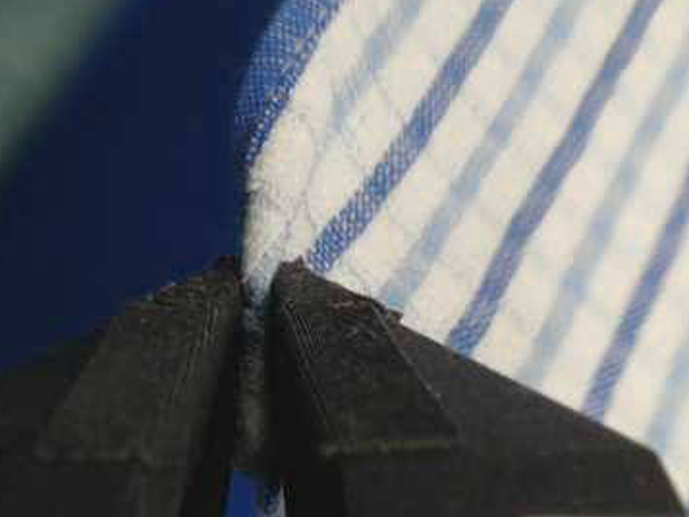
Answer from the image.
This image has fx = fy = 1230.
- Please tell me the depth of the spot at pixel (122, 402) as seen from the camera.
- I'd estimate 104 mm.
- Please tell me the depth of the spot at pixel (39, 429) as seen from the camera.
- I'd estimate 97 mm.
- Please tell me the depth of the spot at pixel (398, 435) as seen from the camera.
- I'd estimate 98 mm.
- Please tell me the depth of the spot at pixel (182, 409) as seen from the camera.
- I'd estimate 106 mm.
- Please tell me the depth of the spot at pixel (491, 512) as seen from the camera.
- I'd estimate 89 mm.
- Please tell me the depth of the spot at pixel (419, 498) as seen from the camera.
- I'd estimate 90 mm.
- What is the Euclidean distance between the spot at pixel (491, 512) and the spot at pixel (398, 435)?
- They're about 12 mm apart.
